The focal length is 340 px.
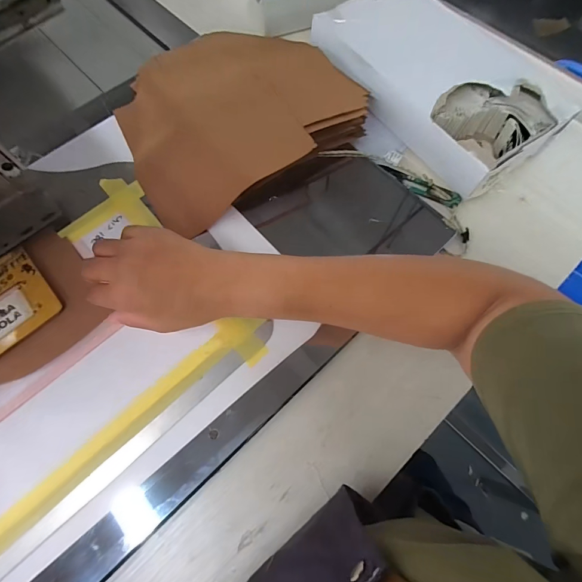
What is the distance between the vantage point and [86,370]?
0.330 m

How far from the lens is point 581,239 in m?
0.379

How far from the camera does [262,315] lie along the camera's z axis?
274 mm

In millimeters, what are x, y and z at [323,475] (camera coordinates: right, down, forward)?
(30, 167, 304)

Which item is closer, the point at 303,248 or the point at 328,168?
the point at 303,248

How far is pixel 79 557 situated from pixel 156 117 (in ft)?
1.448

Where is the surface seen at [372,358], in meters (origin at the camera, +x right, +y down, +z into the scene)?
(0.083, 0.069, 0.343)

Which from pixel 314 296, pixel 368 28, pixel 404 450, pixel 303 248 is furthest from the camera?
pixel 368 28

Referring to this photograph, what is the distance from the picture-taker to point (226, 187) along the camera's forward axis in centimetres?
35.8

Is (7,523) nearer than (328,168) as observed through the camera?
Yes

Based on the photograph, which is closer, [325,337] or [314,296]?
[314,296]

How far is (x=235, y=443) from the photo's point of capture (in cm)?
30.2

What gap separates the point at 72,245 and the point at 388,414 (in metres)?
0.376

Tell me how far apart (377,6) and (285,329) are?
1.437 ft

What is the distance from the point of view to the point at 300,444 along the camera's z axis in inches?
12.43

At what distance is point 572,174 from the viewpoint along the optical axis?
417 millimetres

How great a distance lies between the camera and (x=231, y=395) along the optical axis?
313 millimetres

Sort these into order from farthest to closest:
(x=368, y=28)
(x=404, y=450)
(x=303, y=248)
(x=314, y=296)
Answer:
1. (x=368, y=28)
2. (x=303, y=248)
3. (x=404, y=450)
4. (x=314, y=296)

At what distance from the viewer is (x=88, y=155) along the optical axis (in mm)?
418

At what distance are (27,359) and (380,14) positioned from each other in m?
0.580

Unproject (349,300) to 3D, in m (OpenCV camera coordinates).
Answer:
(0.047, 0.008, 0.269)

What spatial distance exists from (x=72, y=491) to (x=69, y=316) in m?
0.159

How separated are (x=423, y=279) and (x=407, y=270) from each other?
0.54 inches
